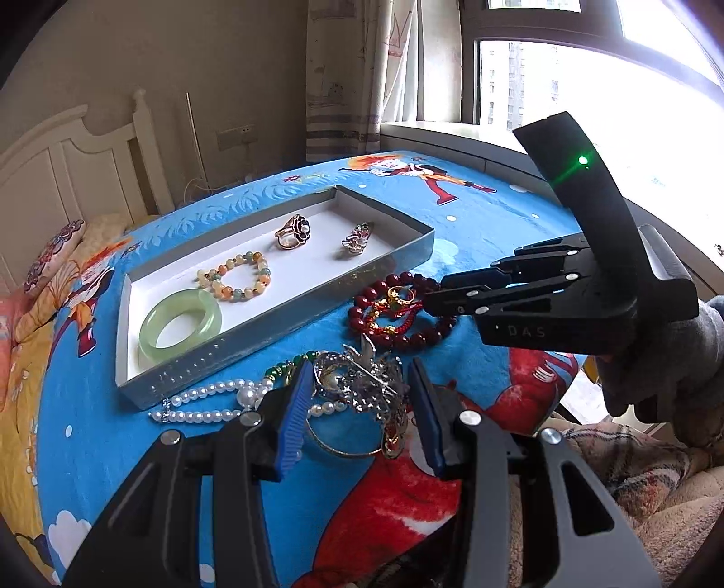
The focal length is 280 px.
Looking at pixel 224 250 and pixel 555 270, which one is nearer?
pixel 555 270

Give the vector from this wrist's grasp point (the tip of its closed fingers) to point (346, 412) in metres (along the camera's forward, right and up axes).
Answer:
(0.024, -0.008, -0.033)

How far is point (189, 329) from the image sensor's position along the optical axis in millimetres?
203

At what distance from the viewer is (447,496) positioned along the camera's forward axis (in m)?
0.112

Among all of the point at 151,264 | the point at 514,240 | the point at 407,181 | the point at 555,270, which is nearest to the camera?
the point at 555,270

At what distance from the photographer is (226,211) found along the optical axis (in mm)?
400

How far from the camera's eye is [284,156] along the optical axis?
44.46 inches

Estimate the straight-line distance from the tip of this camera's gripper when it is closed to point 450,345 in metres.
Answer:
0.085

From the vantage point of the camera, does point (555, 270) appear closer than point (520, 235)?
Yes

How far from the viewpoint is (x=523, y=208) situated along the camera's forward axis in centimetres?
36.7

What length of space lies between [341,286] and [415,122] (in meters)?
0.832

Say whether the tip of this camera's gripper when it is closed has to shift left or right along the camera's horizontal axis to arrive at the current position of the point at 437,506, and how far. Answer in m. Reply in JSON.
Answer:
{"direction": "right", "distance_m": 0.039}

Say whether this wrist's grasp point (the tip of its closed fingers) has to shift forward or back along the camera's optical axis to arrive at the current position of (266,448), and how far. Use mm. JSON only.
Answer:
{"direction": "back", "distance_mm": 65}

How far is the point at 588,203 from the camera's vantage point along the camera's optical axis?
0.254 ft

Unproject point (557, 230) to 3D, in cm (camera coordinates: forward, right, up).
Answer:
(31.7, 27.9, 9.6)

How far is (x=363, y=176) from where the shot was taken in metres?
0.478

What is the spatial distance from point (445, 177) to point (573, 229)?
24.9cm

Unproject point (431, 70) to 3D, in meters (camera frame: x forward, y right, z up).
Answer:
(0.709, 0.243, 0.792)

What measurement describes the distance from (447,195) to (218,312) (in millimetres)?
359

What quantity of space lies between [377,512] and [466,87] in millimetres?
1204

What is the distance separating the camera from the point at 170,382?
0.150 metres

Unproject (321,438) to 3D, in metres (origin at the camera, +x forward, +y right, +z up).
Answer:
(0.142, -0.022, -0.079)

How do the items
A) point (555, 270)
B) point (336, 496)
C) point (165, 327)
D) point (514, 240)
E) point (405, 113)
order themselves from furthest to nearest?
point (405, 113), point (514, 240), point (165, 327), point (555, 270), point (336, 496)

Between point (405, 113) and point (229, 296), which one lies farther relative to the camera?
point (405, 113)

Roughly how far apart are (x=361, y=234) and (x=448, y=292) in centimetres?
13.5

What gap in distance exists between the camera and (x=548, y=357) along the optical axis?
6.71 inches

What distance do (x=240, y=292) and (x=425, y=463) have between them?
0.193 m
